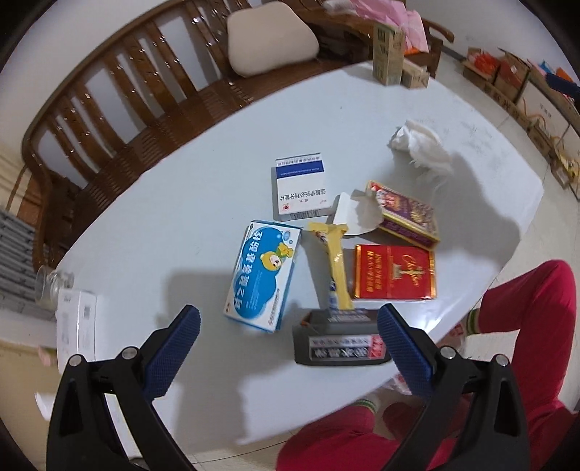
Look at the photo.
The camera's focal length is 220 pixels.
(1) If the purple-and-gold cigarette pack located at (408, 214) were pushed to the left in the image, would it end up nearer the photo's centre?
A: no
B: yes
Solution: B
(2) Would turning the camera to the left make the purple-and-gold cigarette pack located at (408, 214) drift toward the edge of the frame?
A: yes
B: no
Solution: A
